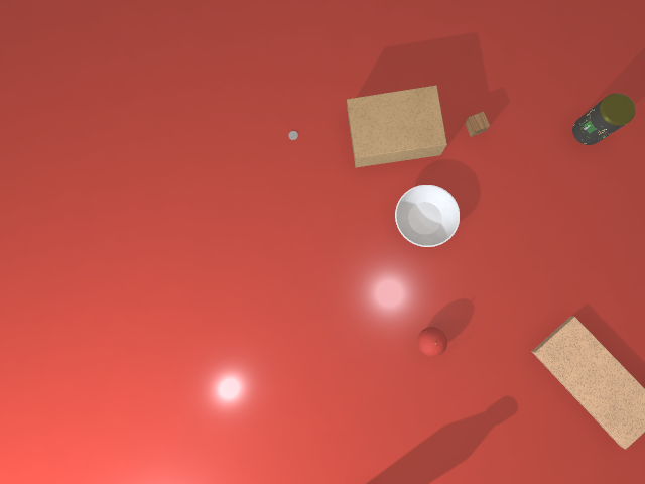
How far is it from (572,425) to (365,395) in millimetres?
425

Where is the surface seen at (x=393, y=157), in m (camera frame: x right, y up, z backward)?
(0.155, 0.184, -0.984)

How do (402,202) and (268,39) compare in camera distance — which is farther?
(268,39)

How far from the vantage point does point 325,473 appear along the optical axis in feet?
3.108

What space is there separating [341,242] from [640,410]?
0.688 m

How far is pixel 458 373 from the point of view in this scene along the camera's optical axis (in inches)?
37.48

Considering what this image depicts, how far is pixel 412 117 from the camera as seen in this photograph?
953 mm

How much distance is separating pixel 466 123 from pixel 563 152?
221 millimetres

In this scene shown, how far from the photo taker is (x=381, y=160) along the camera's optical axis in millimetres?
995

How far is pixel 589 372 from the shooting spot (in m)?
0.914

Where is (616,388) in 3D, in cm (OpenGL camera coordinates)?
(59.0, -29.4, -90.6)

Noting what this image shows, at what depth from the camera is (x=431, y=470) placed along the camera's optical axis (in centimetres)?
93.2

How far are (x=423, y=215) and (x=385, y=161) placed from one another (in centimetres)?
14.6

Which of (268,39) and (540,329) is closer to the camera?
(540,329)

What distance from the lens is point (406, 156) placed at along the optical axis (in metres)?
0.989

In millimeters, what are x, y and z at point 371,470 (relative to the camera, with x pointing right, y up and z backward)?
(102, -476, -941)

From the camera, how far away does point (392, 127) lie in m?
0.954

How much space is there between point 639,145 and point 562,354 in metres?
0.486

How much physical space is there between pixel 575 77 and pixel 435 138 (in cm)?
37.1

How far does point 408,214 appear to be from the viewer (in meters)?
0.997
